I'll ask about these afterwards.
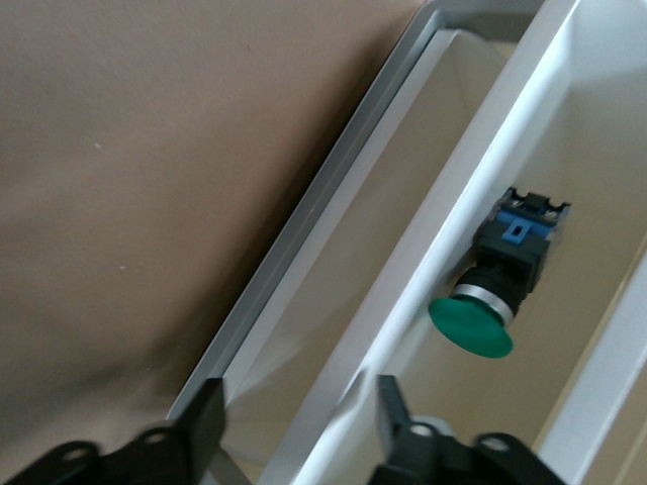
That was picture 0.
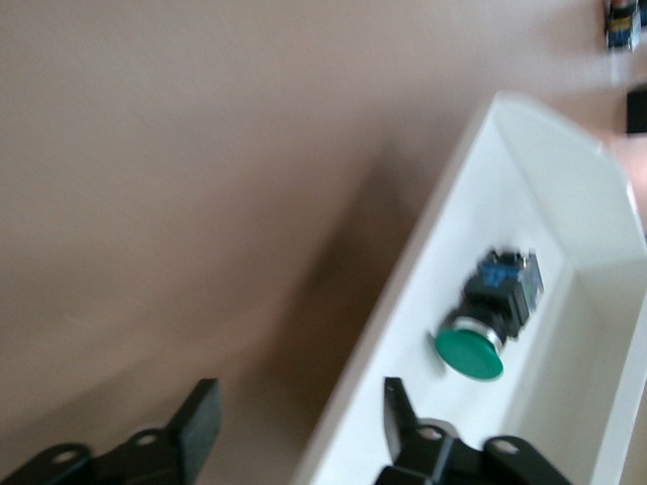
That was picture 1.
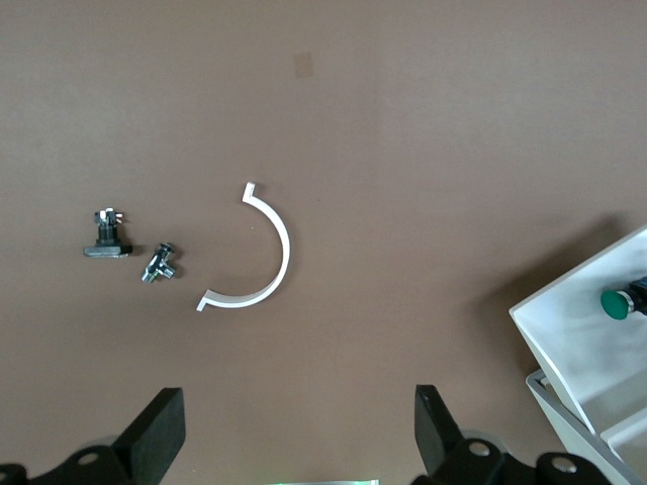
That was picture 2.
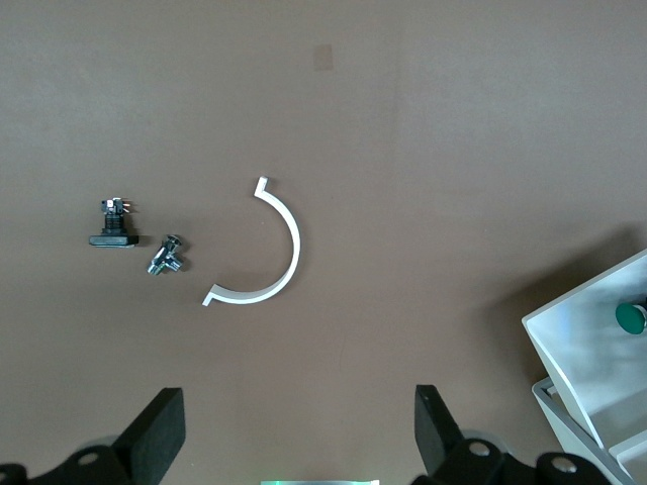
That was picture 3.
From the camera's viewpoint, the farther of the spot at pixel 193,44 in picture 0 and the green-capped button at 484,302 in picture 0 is the green-capped button at 484,302 in picture 0.
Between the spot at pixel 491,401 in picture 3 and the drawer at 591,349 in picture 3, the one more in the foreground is the drawer at 591,349 in picture 3.
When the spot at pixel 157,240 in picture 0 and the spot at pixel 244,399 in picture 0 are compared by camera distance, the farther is the spot at pixel 244,399 in picture 0.
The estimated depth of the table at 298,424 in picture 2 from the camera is 619 mm.
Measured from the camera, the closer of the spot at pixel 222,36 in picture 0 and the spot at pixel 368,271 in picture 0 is the spot at pixel 222,36 in picture 0.
